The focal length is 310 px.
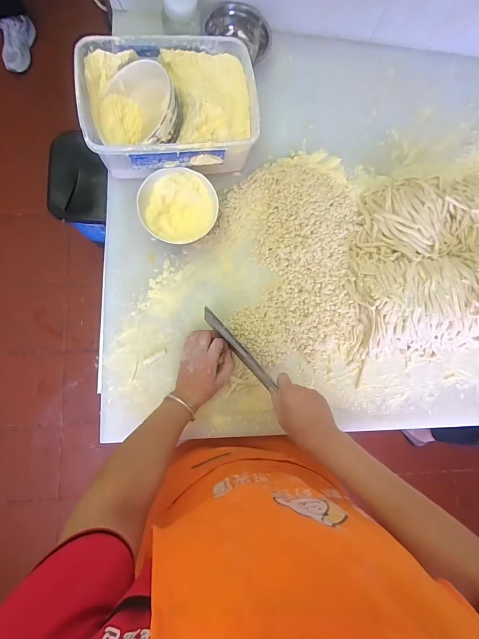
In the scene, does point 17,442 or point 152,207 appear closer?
point 152,207

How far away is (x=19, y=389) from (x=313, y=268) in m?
1.305

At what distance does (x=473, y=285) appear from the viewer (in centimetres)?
59.3

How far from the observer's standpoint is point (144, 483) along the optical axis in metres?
0.393

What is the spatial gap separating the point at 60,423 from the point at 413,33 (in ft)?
5.397

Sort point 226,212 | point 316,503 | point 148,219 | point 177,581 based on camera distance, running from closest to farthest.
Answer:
1. point 177,581
2. point 316,503
3. point 148,219
4. point 226,212

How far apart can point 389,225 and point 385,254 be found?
5.9cm

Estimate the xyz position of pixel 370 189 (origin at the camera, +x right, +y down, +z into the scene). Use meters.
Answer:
(0.290, -0.289, 0.695)

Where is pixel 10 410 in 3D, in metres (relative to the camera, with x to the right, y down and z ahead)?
(-0.928, 0.369, 1.269)

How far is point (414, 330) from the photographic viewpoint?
2.020 feet

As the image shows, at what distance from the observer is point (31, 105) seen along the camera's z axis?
4.393ft

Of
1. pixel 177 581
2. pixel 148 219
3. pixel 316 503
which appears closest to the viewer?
pixel 177 581

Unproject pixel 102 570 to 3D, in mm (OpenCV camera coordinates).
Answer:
(-112, 206, 257)

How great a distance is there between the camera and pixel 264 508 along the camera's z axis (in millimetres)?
280

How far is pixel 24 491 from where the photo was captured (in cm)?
126.1

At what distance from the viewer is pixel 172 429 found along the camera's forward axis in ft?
1.580

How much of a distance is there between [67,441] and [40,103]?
1.443 metres

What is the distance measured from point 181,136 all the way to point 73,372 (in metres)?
1.117

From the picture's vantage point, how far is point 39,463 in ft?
4.170

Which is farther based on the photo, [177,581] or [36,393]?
[36,393]

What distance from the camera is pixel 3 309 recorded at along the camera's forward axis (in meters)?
1.334

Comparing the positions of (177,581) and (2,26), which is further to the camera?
(2,26)

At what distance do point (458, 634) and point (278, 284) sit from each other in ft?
1.719
